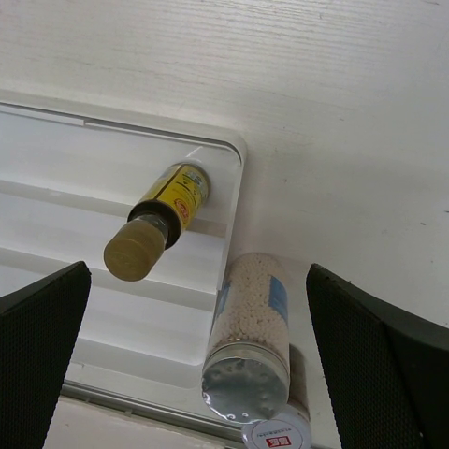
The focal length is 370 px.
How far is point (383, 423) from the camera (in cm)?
8.2
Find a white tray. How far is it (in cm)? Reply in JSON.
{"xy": [47, 175], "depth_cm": 36.0}
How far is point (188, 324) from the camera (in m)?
0.402
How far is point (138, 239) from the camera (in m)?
0.199
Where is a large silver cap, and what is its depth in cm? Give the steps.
Position in the image: (244, 376)
Edge pixels: (202, 383), (288, 383)
Span in the image = 288 - 202 = 86 px
Physical span ~ 5.5 cm
Depth = focal length * physical span / span in the image = 370 * 5.5 / 86 = 23.7 cm
